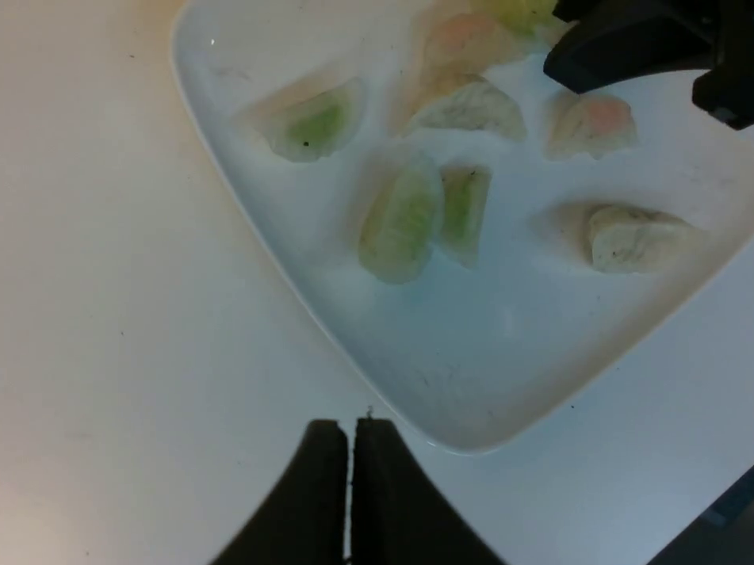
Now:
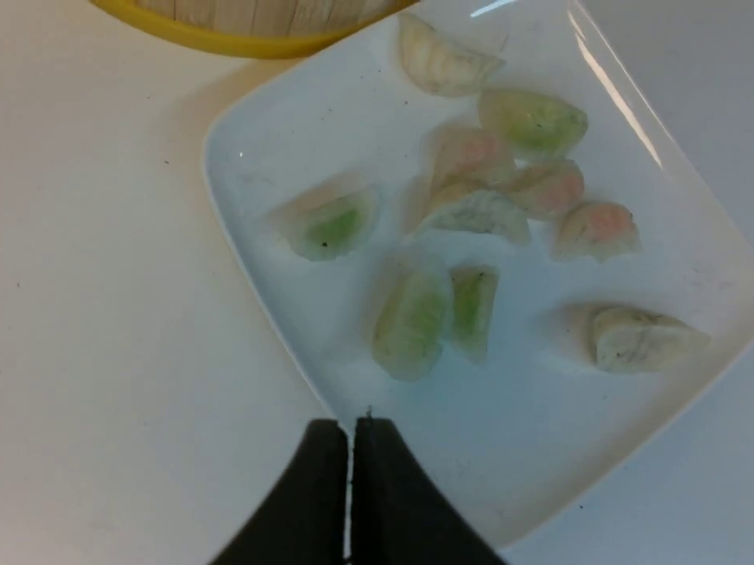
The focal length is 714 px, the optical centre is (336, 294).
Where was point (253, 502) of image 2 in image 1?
[240, 411]
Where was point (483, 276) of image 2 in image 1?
[474, 175]
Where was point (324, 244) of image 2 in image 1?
[306, 143]
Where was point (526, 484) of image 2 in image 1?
[518, 387]
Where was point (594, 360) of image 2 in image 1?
[589, 259]
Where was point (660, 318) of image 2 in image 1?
[658, 216]
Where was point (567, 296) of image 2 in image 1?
[561, 195]
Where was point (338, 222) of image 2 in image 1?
[320, 119]
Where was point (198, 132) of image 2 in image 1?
[166, 23]
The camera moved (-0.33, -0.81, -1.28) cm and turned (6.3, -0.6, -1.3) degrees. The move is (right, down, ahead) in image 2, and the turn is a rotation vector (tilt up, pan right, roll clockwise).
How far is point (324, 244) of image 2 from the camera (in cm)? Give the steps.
Same point in image 1: (306, 143)
Lens distortion: small
Without the rotation = (306, 143) rotated by (-6.3, 0.6, 1.3) degrees = (316, 223)
Shift in y = 223 - 244 = -21 px
Pixels from centre = 223 - 294 = -71 px
Depth = (focal length * move down - pixels from centre * move ahead) / shift = (714 * (-0.81) - (-71) * (-1.28)) / (-21) = (-578.34 - 90.88) / (-21) = -669.22 / (-21) = 31.9 cm
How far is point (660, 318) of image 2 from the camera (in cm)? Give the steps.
Same point in image 1: (658, 216)
Lens distortion: small
Without the rotation = (658, 216) rotated by (-6.3, 0.6, 1.3) degrees = (666, 302)
Shift in y = 302 - 318 = -16 px
Pixels from centre = 302 - 294 = 8 px
Depth = (focal length * move down - pixels from centre * move ahead) / shift = (714 * (-0.81) - 8 * (-1.28)) / (-16) = (-578.34 - (-10.24)) / (-16) = -568.1 / (-16) = 35.5 cm
